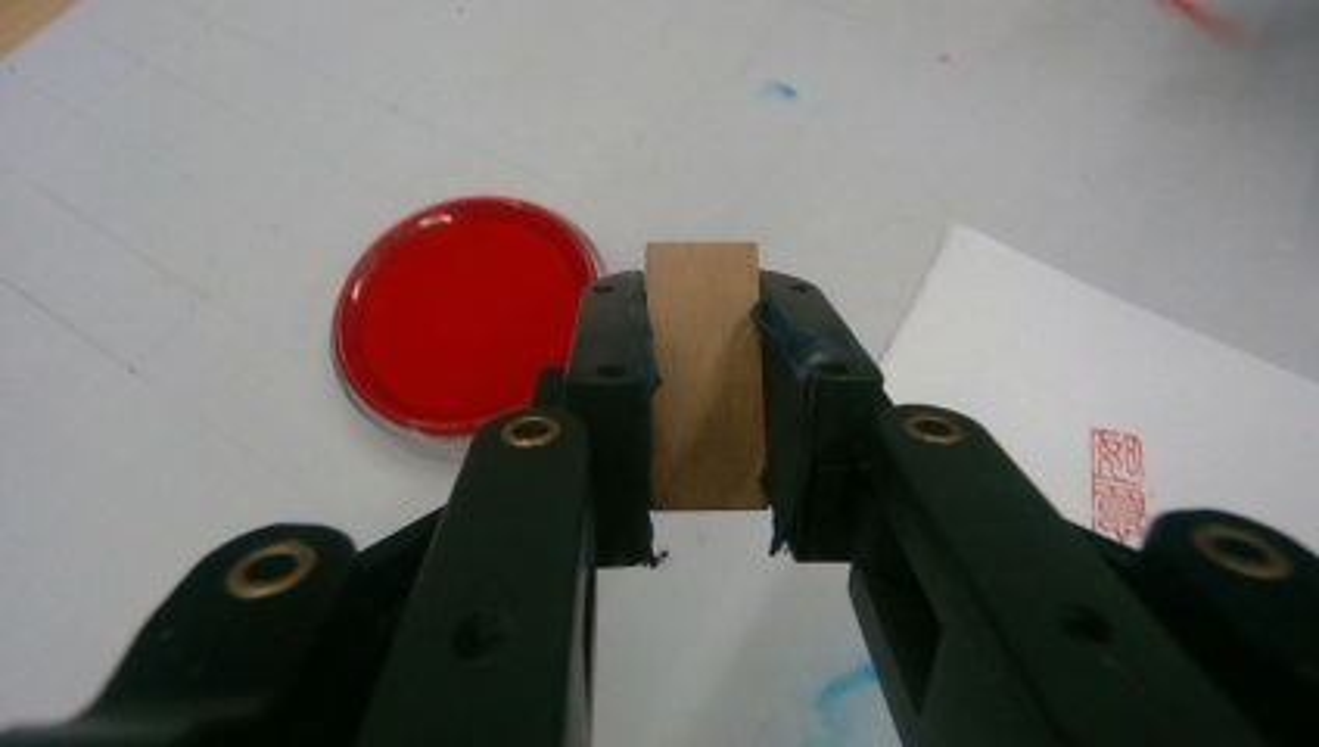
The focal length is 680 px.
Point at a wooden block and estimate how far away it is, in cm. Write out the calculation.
Pixel: (701, 275)
Edges: (704, 243), (709, 507)
Span in the image = sqrt((709 - 704)^2 + (507 - 243)^2) = 264 px
True span: about 3.9 cm
Distance from the camera = focal length * true span / span in the image = 680 * 3.9 / 264 = 10.0 cm
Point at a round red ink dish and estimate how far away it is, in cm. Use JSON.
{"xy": [455, 315], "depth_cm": 19.1}
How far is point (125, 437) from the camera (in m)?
0.194
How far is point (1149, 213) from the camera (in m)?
0.209
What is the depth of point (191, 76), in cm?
25.3
